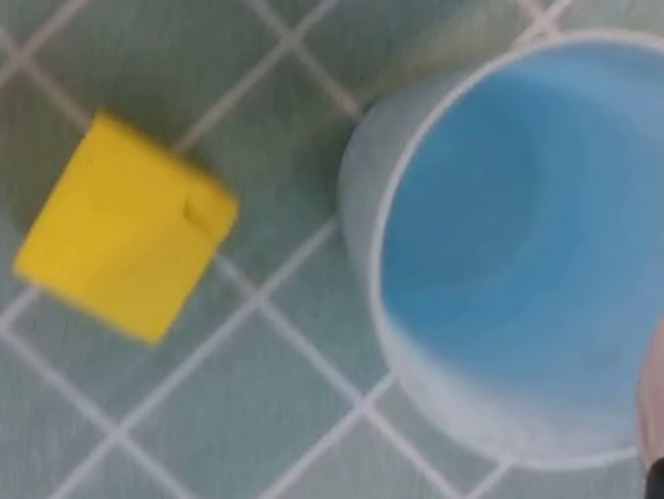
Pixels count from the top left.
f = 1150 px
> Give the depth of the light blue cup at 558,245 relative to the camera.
Its depth is about 27.4 cm.
